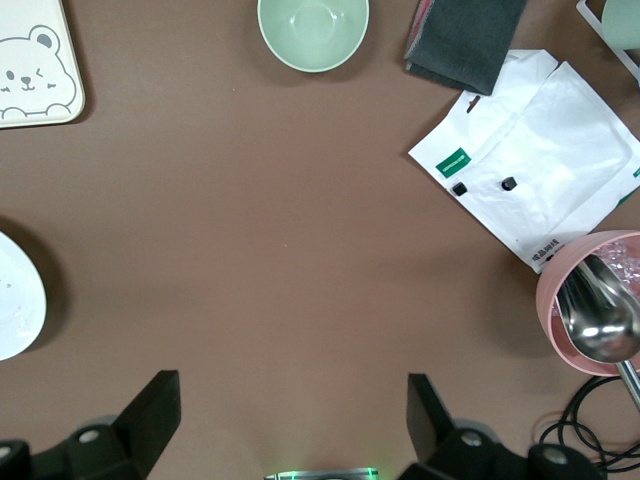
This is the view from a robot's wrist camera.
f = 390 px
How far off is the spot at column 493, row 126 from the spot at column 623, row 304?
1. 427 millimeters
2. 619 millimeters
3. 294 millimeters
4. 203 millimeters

3

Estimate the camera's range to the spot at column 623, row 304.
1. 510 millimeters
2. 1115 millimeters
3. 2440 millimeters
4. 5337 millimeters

1

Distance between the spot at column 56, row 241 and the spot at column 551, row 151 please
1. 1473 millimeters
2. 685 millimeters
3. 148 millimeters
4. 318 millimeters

2

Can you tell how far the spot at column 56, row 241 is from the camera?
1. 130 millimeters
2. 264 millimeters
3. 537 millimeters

3

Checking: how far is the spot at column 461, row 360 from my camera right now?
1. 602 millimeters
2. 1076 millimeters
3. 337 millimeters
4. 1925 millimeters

1

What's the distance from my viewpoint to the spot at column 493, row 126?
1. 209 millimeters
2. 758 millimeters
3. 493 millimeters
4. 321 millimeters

3

